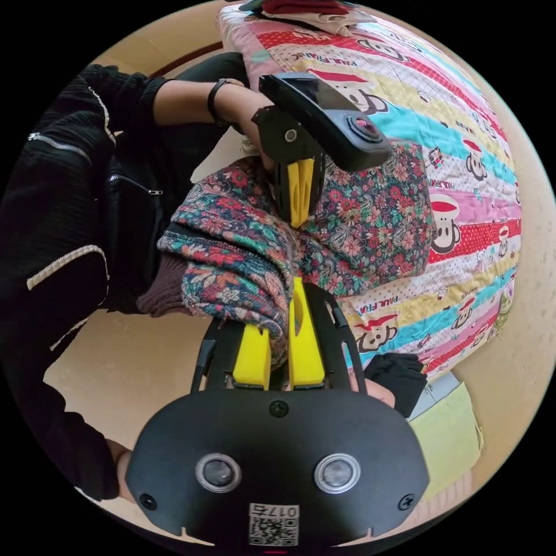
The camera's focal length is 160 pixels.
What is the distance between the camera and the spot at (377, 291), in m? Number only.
0.400
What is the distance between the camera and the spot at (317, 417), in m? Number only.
0.040
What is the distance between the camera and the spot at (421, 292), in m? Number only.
0.415
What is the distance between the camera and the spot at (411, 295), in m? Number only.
0.418
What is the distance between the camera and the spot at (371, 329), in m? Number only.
0.447
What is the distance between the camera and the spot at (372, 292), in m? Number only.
0.402
